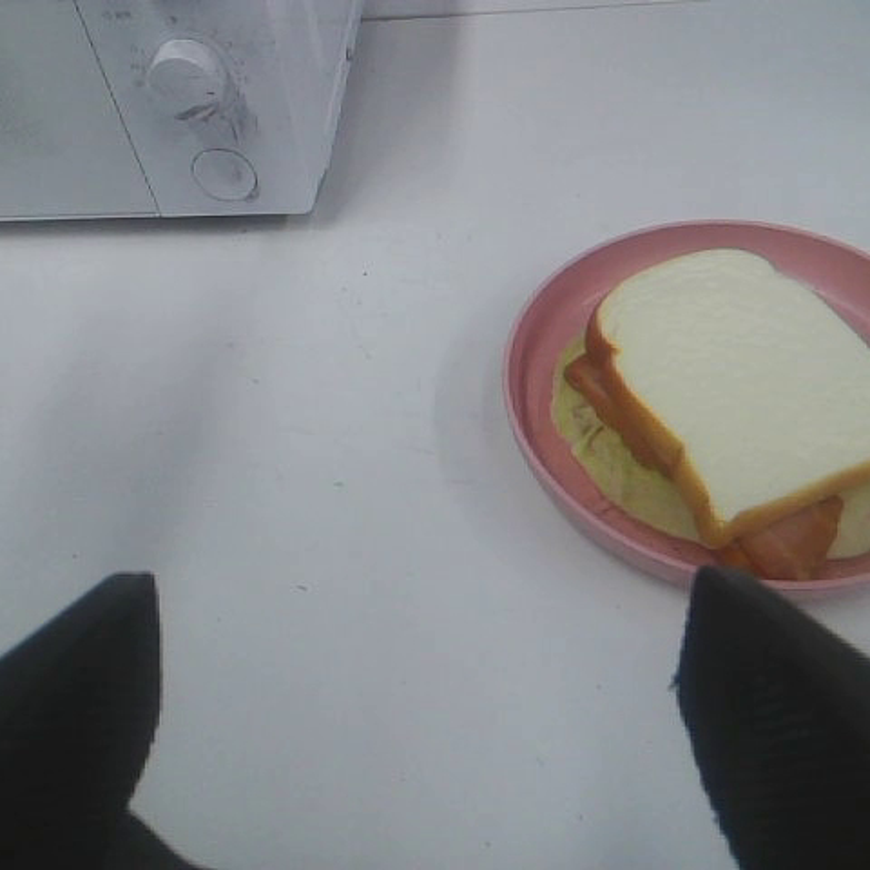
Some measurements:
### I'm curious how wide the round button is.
around 3.6 cm

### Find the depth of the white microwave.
around 48.6 cm

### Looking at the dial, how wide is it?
around 3.9 cm

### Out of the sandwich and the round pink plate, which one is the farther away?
the round pink plate

